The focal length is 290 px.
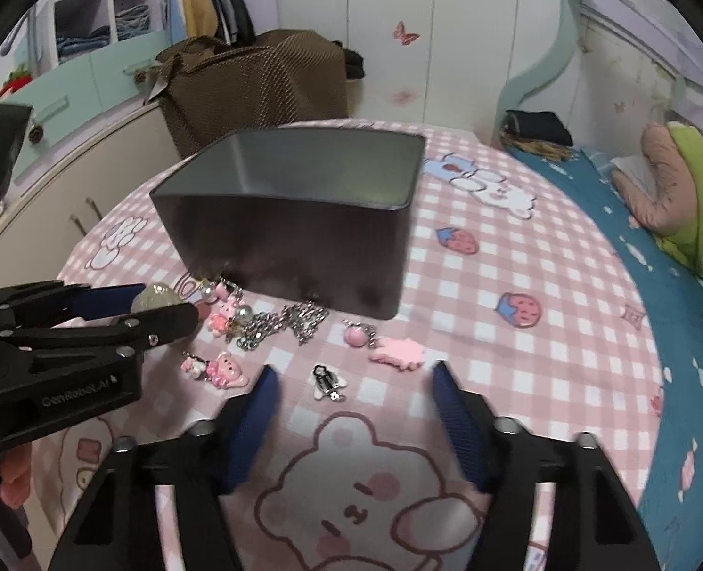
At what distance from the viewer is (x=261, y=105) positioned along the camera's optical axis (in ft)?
2.213

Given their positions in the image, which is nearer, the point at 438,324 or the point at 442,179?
the point at 438,324

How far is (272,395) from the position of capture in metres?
0.108

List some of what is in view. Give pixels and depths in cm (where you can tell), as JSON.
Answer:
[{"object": "small silver charm", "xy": [325, 383], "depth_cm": 13.0}, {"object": "chain", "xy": [281, 322]}]

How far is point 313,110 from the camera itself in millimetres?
822

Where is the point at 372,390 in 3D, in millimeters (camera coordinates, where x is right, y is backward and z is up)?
(10, -127, -48)

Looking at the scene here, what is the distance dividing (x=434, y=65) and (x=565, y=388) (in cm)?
152.1

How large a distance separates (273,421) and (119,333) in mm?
77

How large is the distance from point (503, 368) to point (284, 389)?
4.30 inches

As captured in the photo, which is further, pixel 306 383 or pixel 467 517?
pixel 306 383

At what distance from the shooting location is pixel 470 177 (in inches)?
10.34

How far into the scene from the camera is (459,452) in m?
0.078

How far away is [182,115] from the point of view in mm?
745

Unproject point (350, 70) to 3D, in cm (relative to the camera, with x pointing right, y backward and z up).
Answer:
(-0.6, -105.3, 97.2)

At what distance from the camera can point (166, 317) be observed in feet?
0.392

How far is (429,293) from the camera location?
16.4cm

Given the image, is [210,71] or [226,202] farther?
[210,71]

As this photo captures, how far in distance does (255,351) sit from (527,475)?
0.131 meters
